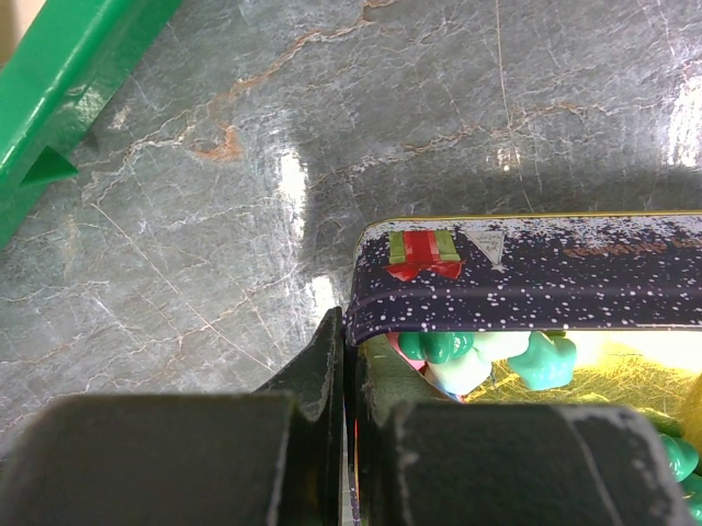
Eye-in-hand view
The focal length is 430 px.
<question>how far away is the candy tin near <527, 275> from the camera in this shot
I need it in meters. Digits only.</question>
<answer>0.109</answer>
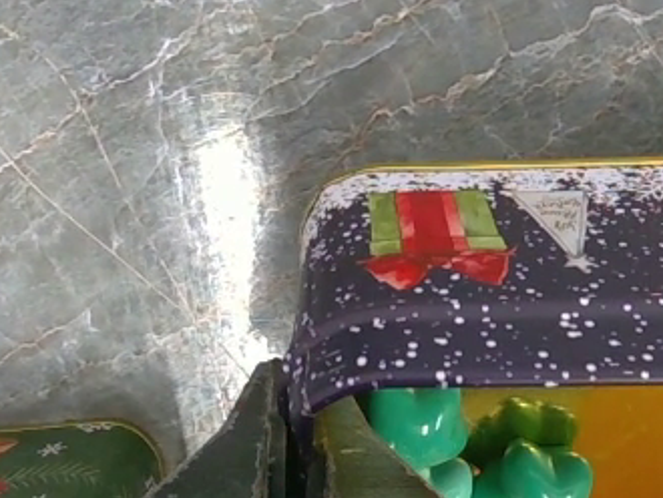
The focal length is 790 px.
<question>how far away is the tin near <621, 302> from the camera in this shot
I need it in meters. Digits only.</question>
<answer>0.102</answer>
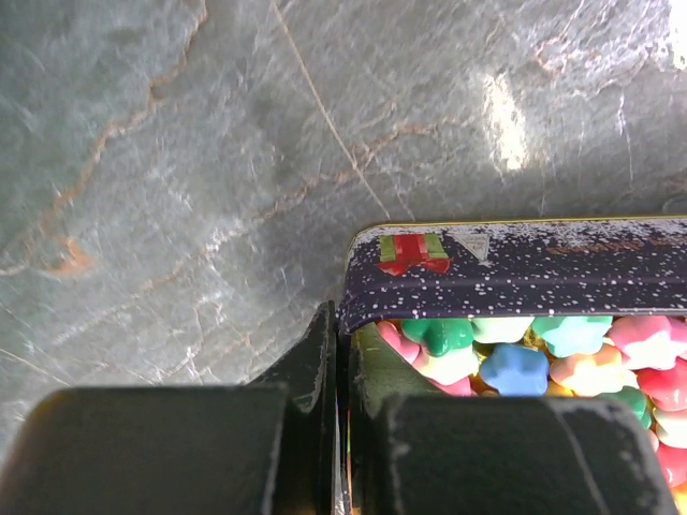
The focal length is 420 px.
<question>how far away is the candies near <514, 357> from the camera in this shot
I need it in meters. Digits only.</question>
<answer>0.147</answer>
